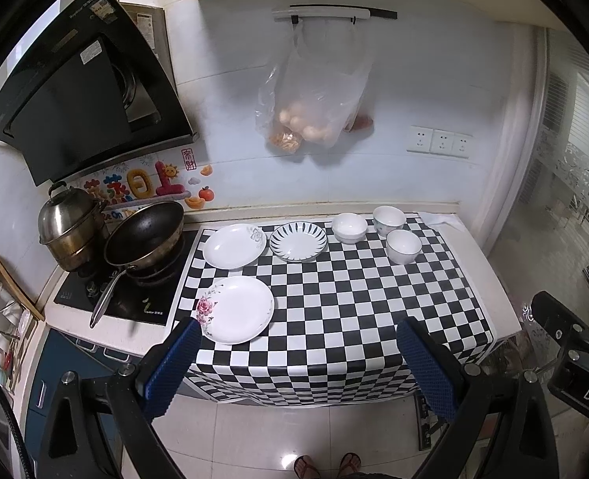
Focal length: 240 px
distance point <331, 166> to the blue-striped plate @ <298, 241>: 24 cm.
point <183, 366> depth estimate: 8 cm.
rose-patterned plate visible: Yes.
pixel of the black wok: <144, 232>
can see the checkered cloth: Yes.
